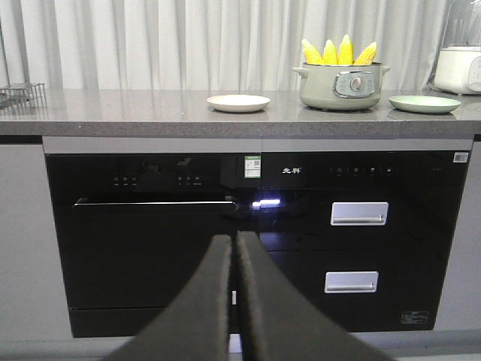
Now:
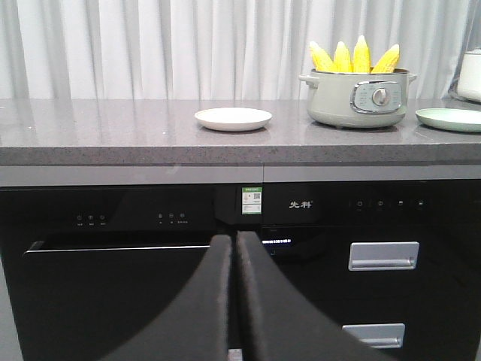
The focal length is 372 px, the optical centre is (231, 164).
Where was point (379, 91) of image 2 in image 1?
[355, 79]
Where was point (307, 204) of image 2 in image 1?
[297, 170]
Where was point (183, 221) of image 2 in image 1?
[198, 183]
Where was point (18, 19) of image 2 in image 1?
[55, 20]
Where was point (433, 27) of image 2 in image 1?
[413, 27]
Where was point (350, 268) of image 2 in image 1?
[332, 224]
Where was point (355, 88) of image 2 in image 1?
[336, 77]
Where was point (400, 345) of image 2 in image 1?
[374, 290]
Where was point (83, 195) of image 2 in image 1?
[120, 160]
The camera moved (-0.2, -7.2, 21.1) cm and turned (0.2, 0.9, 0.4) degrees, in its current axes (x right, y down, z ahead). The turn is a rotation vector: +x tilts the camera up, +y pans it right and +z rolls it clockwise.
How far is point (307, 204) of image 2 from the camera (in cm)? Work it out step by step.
In image 1: (297, 170)
Lens distortion: small
With the camera's turn undone = (297, 170) rotated by (-0.2, -0.9, -0.4) degrees = (291, 171)
Disparity in y = 171 − 204 = -33 px
Pixels from centre = 171 − 164 = 7 px
Depth = (focal length × move down − pixels from centre × move ahead) ÷ disparity = (372 × (-7.2) − 7 × 21.1) ÷ (-33) = (-2678.4 − 147.7) ÷ (-33) = -2826.1 ÷ (-33) = 85.6 cm
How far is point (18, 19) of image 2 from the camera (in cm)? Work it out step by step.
In image 1: (55, 20)
Lens distortion: small
With the camera's turn undone = (55, 20) rotated by (-0.2, -0.9, -0.4) degrees = (47, 22)
Disparity in x = 47 − 18 = 29 px
Pixels from centre = 47 − 231 = -184 px
Depth = (focal length × move right − pixels from centre × move ahead) ÷ disparity = (372 × (-0.2) − (-184) × 21.1) ÷ 29 = (-74.4 − (-3882.4)) ÷ 29 = 3808 ÷ 29 = 131.3 cm
